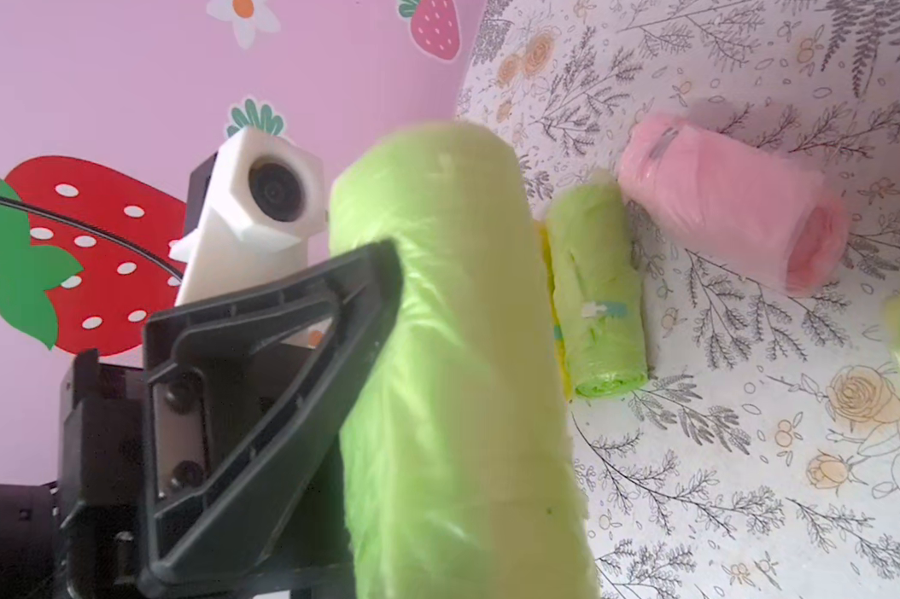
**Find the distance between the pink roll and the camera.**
29.2 centimetres

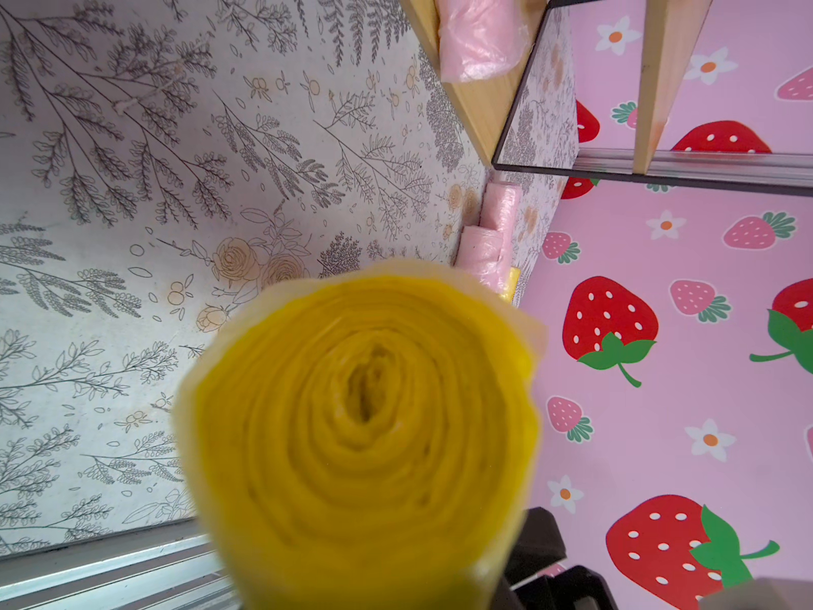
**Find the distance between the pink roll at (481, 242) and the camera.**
42.0 centimetres

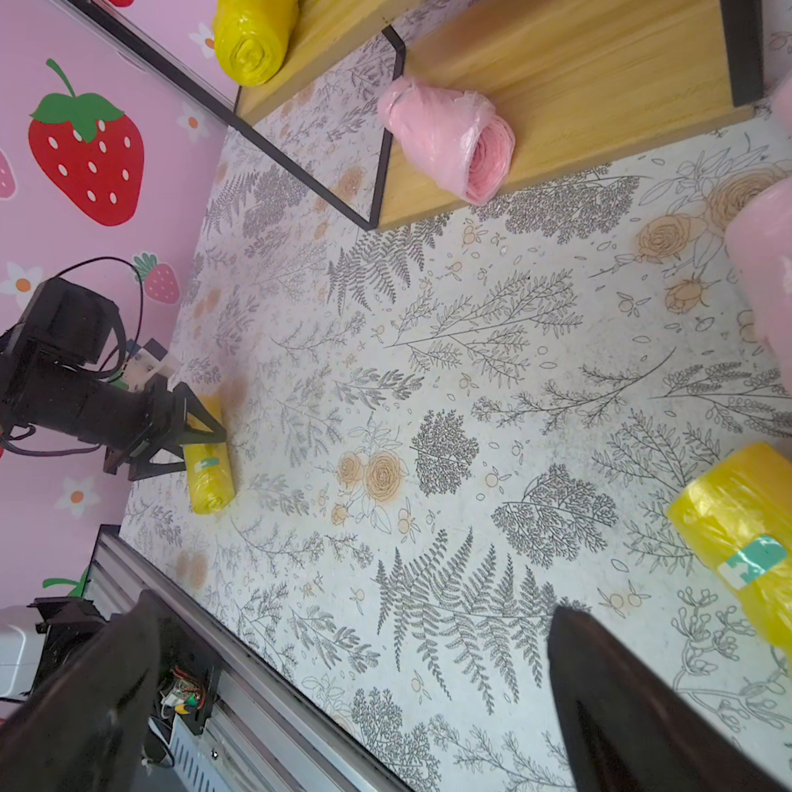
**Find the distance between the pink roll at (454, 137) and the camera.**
34.1 centimetres

